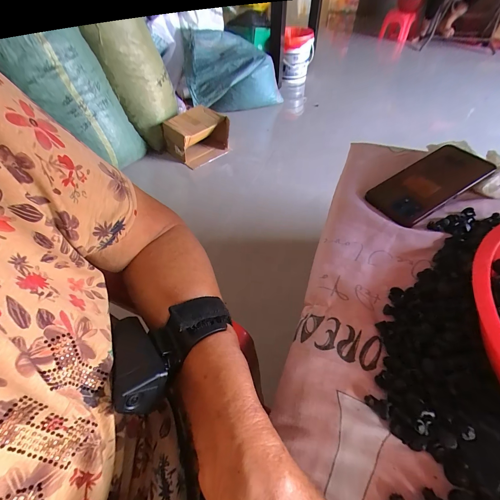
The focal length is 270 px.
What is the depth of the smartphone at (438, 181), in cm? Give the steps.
Edges: (364, 198), (496, 166)
Physical size across the view ≈ 17.9 cm
Size in the image = √((496 − 364)² + (198 − 166)²) = 136 px
Depth = focal length × physical size ÷ size in the image = 270 × 17.9 ÷ 136 = 35.5 cm
